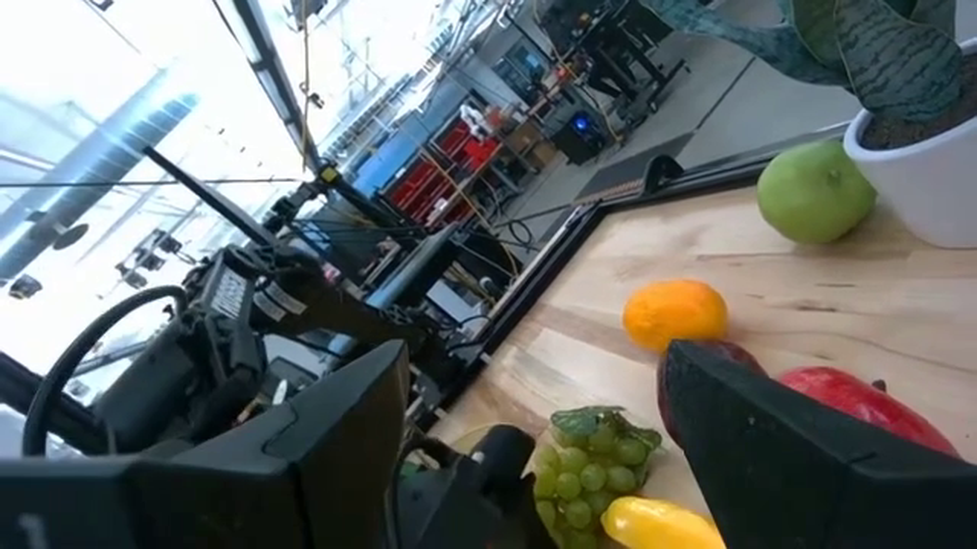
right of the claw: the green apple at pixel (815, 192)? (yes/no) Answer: yes
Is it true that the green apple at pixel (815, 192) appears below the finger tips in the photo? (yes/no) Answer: no
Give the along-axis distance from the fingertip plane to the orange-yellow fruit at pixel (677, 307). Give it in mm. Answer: approximately 247 millimetres
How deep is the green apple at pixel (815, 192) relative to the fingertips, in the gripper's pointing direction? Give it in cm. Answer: approximately 24.0 centimetres
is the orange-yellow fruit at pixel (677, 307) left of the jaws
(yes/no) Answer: no
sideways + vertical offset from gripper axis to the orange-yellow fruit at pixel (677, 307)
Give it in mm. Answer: 127 millimetres to the right, 96 millimetres down
